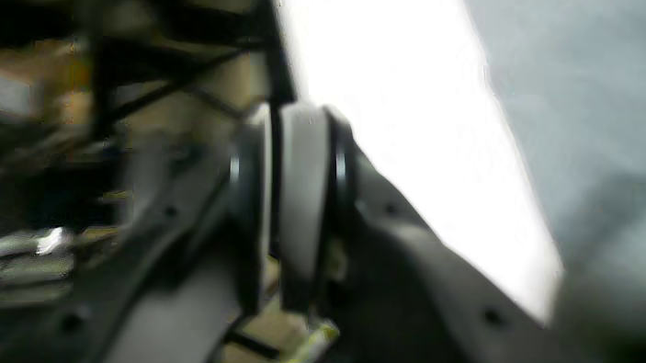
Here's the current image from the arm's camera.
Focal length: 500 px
Taking 8 inches as the threshold, is pixel (x=372, y=244) beyond it from the camera? Return JSON.
Answer:
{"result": false}
Which of pixel (x=547, y=285) and pixel (x=446, y=258) is the camera farther from? Return JSON.
Answer:
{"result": "pixel (x=547, y=285)"}
What's the z-distance of pixel (x=455, y=282) from the camera? (in inches) No need to be exact. Return JSON.
Answer:
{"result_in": 3}
